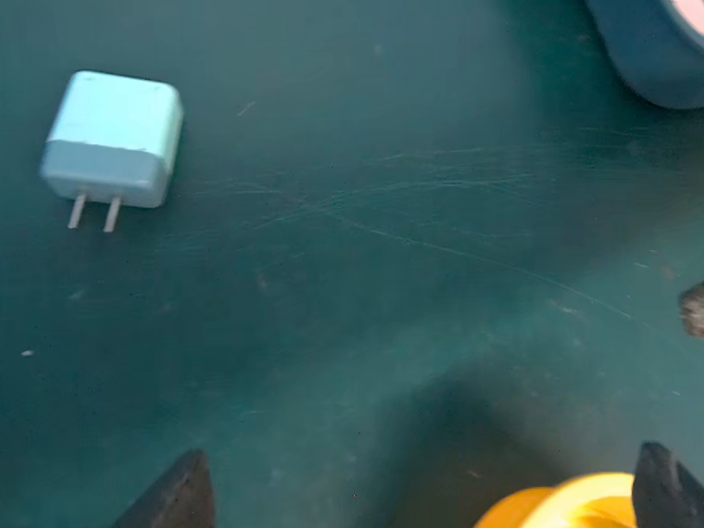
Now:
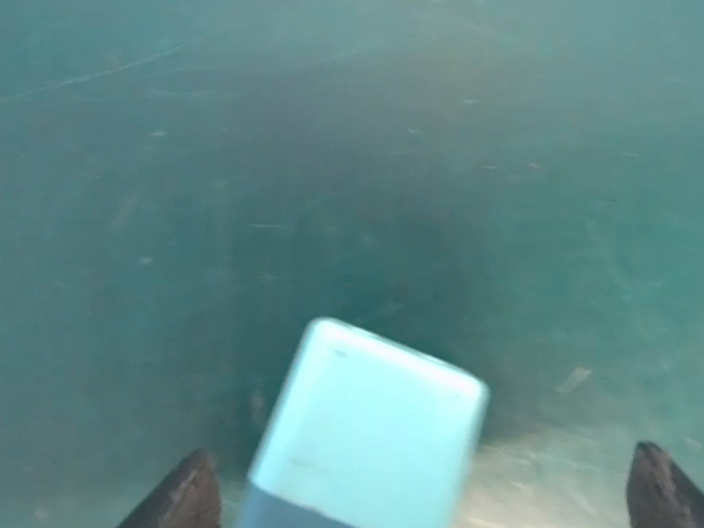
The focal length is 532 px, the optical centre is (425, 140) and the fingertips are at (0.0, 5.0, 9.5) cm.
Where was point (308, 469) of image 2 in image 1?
[78, 126]
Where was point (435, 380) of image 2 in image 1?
[142, 78]
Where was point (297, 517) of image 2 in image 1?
[75, 147]
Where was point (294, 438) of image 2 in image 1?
[66, 111]
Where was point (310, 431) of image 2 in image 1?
[78, 111]
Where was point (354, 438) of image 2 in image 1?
[100, 108]
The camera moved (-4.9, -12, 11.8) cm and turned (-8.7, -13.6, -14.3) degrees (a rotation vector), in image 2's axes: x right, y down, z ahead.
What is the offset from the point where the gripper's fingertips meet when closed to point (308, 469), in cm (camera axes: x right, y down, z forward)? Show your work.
Same point in image 1: (78, 126)
Lens distortion: small
Without the rotation = (78, 126) rotated by (8.7, 13.6, 14.3) degrees = (251, -13)
Shift in y = -13 - 469 = -482 px
Pixels from centre = -13 - 140 = -153 px
Depth = (focal length · move down - pixels from centre · move ahead) / shift = (532 · (-12) - (-153) · 11.8) / (-482) = (-6384 - (-1805.4)) / (-482) = -4578.6 / (-482) = 9.5 cm
Right of the camera ≈ -2.1 cm
Down from the camera ≈ 5.5 cm
Offset = (right, down, depth) - fingertips = (-2.1, 5.5, 9.5) - (0.0, 5.0, 9.5) = (-2.1, 0.5, 0.0) cm
Is that point where the fingertips would close? maybe
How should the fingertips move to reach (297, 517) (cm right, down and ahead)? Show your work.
Same point in image 1: (75, 147)
Lens distortion: small
Without the rotation = (75, 147) rotated by (8.7, 13.6, 14.3) degrees = (246, 6)
Shift in y = 6 - 517 = -511 px
Pixels from centre = 6 - 140 = -134 px
Depth = (focal length · move down - pixels from centre · move ahead) / shift = (532 · (-12) - (-134) · 11.8) / (-511) = (-6384 - (-1581.2)) / (-511) = -4802.8 / (-511) = 9.4 cm
Right of the camera ≈ -2.3 cm
Down from the camera ≈ 6.2 cm
Offset = (right, down, depth) - fingertips = (-2.3, 6.2, 9.4) - (0.0, 5.0, 9.5) = (-2.3, 1.2, -0.1) cm
Is that point where the fingertips would close? maybe
